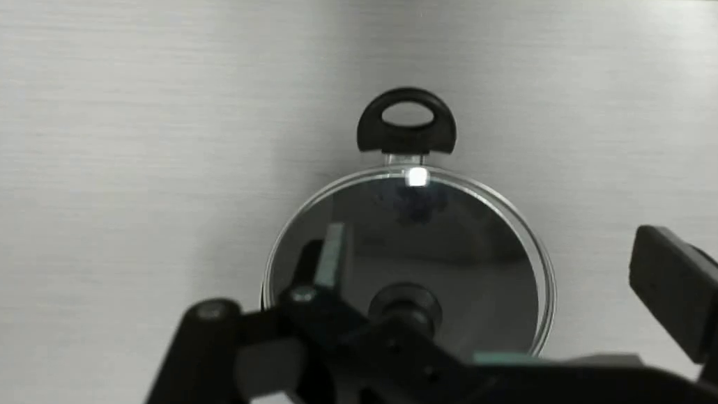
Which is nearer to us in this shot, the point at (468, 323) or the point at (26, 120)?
the point at (468, 323)
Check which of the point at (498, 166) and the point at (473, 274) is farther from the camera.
the point at (498, 166)
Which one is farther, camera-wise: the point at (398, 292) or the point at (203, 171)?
the point at (203, 171)
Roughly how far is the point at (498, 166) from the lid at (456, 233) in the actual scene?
13.0 cm
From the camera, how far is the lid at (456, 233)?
43.3 cm
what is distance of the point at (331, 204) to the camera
43.8 cm
